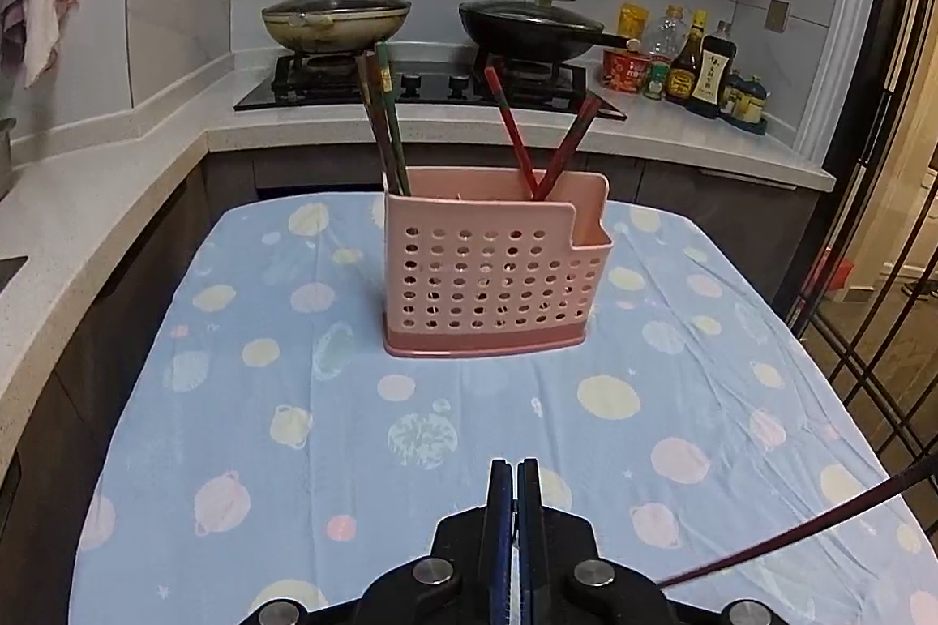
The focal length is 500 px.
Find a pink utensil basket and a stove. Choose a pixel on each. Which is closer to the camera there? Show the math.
Pink utensil basket: at (488, 271), depth ≈ 37.7 cm
Stove: at (321, 78), depth ≈ 86.2 cm
Comparison: 37.7 < 86.2
Answer: pink utensil basket
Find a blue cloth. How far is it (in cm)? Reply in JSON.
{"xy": [280, 459], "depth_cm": 31.6}
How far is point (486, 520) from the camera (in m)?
0.098
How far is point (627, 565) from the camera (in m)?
0.298
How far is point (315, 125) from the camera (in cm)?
70.0
